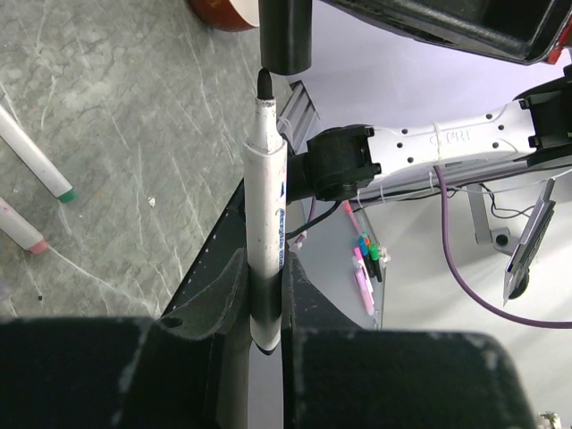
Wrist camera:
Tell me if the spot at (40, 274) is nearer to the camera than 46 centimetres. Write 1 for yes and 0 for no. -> 1
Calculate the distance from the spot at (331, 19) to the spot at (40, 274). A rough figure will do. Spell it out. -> Sixty centimetres
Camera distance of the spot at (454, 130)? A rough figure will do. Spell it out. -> Forty-one centimetres
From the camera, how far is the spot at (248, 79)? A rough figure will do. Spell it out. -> Fifty-two centimetres
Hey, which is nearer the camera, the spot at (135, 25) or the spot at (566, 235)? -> The spot at (135, 25)
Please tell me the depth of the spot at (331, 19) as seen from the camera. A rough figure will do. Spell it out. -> Sixty-one centimetres
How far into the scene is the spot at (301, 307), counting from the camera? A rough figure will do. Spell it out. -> Nine centimetres
